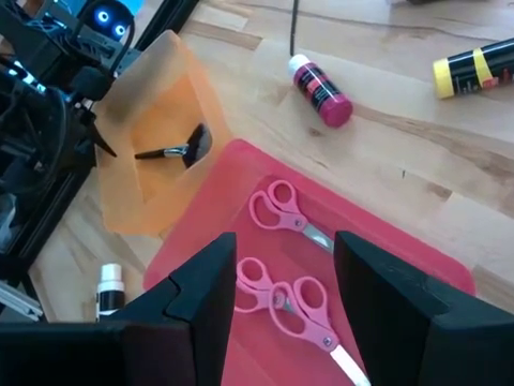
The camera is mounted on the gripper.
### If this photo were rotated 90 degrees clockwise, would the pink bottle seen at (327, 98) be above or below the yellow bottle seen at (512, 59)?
above

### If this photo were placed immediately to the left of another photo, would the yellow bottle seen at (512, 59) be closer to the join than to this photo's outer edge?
yes

